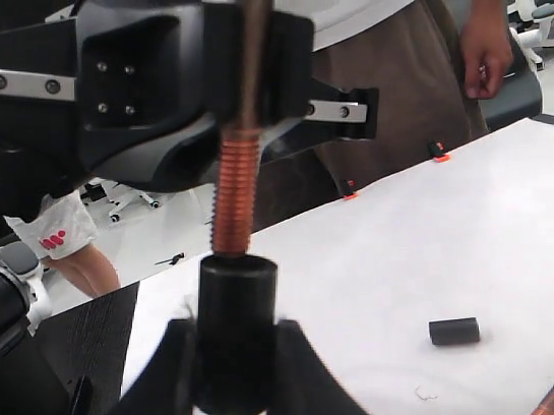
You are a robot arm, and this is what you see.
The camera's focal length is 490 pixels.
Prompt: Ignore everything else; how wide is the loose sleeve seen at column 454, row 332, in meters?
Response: About 0.018 meters

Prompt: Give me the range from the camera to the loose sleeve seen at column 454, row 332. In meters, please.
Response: About 0.370 meters

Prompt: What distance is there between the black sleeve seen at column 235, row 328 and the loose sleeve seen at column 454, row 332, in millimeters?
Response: About 319 millimeters

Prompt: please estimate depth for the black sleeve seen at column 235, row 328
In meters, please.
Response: About 0.103 meters

